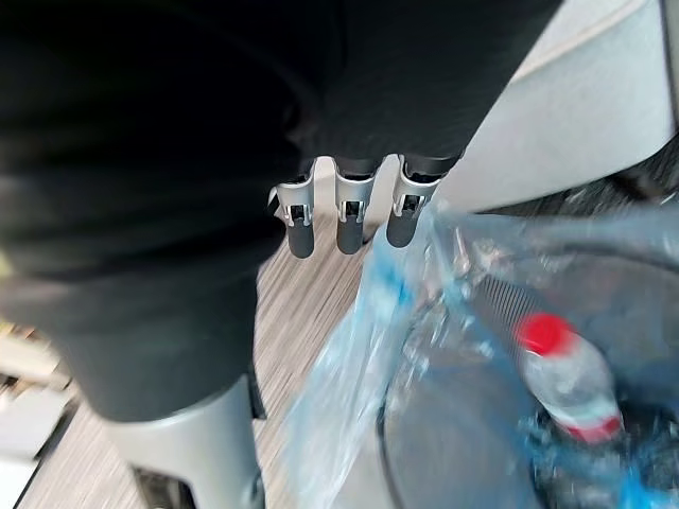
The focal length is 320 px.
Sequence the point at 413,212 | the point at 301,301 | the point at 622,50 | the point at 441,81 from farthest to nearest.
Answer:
1. the point at 301,301
2. the point at 622,50
3. the point at 413,212
4. the point at 441,81

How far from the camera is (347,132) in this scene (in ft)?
0.222

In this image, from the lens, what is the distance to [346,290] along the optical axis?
678mm

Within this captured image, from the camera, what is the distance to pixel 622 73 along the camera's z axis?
227 mm

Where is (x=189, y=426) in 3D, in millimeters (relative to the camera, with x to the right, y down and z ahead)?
(-28, 31, 64)

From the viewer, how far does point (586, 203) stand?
0.388m

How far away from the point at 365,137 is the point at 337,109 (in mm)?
10

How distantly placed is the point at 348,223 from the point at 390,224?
23 mm

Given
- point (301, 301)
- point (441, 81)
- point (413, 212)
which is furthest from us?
point (301, 301)

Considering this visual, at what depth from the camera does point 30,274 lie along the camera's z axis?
47 millimetres

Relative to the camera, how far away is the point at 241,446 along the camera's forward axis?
71 mm

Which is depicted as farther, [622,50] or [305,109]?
[622,50]

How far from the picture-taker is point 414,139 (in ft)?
0.234

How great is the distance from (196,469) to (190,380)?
0.020m

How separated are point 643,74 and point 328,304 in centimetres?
57.2

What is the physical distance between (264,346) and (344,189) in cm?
73.1

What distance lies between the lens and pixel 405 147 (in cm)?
7.5

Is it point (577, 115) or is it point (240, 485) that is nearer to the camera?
point (240, 485)

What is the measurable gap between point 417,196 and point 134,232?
115 mm

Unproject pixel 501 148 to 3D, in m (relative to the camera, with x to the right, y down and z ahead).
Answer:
(0.158, -0.110, 0.299)

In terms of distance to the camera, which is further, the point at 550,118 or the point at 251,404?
the point at 550,118

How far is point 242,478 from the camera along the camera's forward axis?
72 mm

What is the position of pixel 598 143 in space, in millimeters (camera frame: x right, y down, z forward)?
(236, -109, 283)
